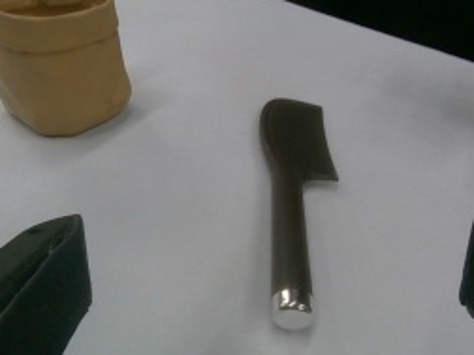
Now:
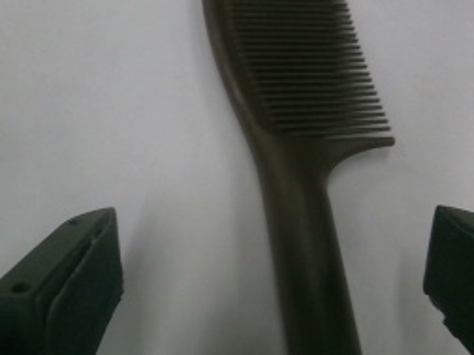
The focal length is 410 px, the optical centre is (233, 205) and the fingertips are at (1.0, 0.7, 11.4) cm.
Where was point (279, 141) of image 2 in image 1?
[281, 163]
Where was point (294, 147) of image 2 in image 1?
[288, 166]
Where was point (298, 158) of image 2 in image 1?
[289, 170]
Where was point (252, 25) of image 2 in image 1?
[278, 120]
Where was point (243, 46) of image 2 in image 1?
[272, 126]
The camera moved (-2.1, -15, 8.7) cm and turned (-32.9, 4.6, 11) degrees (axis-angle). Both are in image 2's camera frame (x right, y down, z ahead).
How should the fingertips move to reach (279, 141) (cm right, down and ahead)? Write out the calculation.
Match in image 1: (281, 163)
Lens distortion: small
Without the rotation = (281, 163) rotated by (32.9, -4.6, -11) degrees = (217, -130)
Parallax in y = -130 - 141 = -271 px
Pixels from centre = -130 - 205 = -335 px
Depth = (focal length × move down - pixels from centre × move ahead) / parallax = (410 × (-15) - (-335) × 8.7) / (-271) = (-6150 - (-2914.5)) / (-271) = -3235.5 / (-271) = 11.9 cm
Right of the camera = (x - centre x) × depth / focal length = (279 - 233) × 11.9 / 410 = 1.3 cm
Down from the camera = (y - centre y) × depth / focal length = (141 - 205) × 11.9 / 410 = -1.9 cm
Offset = (right, down, depth) - fingertips = (1.3, -1.9, 11.9) - (1.0, 0.7, 11.4) = (0.3, -2.6, 0.5) cm
Between the fingers? no
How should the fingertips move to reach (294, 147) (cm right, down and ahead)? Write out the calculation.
Match in image 1: (288, 166)
Lens distortion: small
Without the rotation = (288, 166) rotated by (32.9, -4.6, -11) degrees = (226, -126)
Parallax in y = -126 - 147 = -273 px
Pixels from centre = -126 - 205 = -331 px
Depth = (focal length × move down - pixels from centre × move ahead) / parallax = (410 × (-15) - (-331) × 8.7) / (-273) = (-6150 - (-2879.7)) / (-273) = -3270.3 / (-273) = 12.0 cm
Right of the camera = (x - centre x) × depth / focal length = (294 - 233) × 12.0 / 410 = 1.8 cm
Down from the camera = (y - centre y) × depth / focal length = (147 - 205) × 12.0 / 410 = -1.7 cm
Offset = (right, down, depth) - fingertips = (1.8, -1.7, 12.0) - (1.0, 0.7, 11.4) = (0.8, -2.4, 0.6) cm
Between the fingers? no
